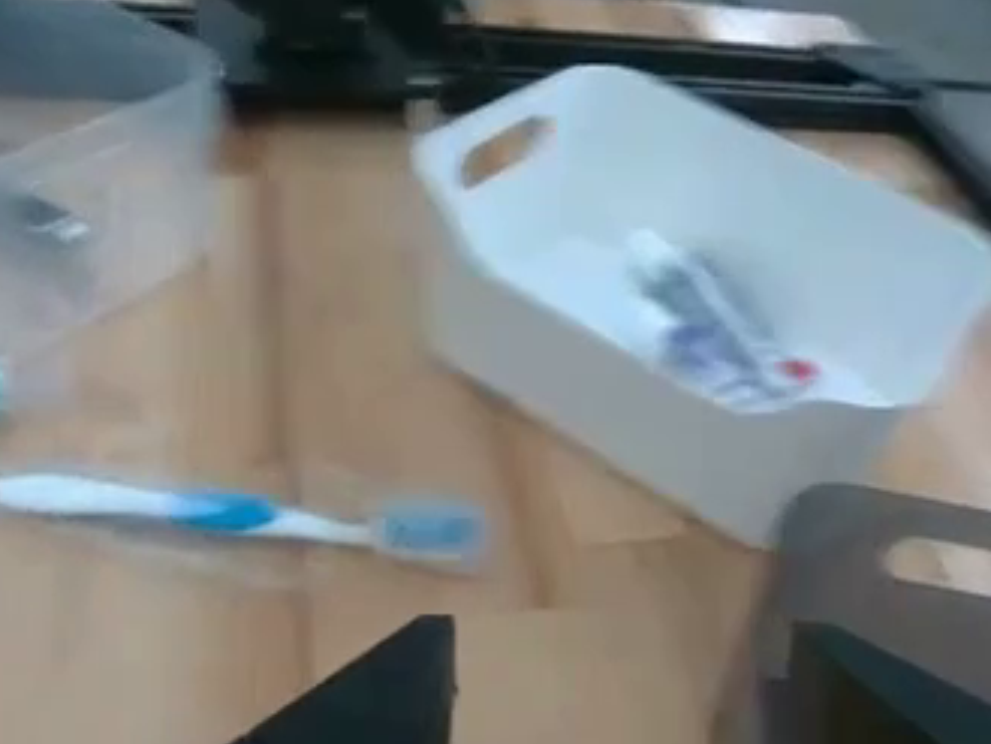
Measured from the fingertips, the white bin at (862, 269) is 33.4 cm away.
